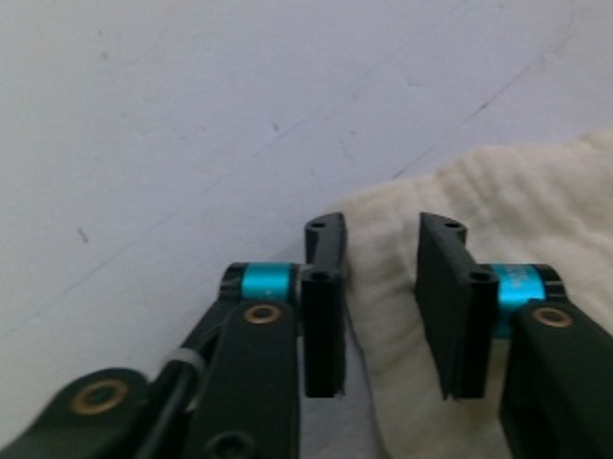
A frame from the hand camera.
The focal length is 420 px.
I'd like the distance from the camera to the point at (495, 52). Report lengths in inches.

6 inches.

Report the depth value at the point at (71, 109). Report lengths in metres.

0.14 metres.

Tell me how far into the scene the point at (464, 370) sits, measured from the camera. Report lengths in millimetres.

71 millimetres.

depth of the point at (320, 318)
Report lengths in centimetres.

7 centimetres.

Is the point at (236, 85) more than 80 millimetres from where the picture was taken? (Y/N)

Y.

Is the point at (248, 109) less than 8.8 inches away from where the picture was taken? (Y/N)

Y.

